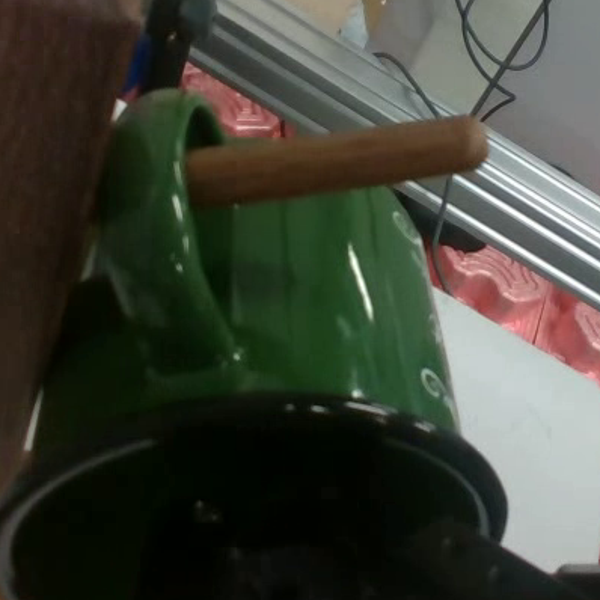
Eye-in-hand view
From the viewpoint of this photo, the wooden peg is 137 millimeters away.
The vector from the green mug at (296,305) to the brown post at (23,196) has a length of 44 millimeters.
The camera is separated from the brown post by 128 millimeters.
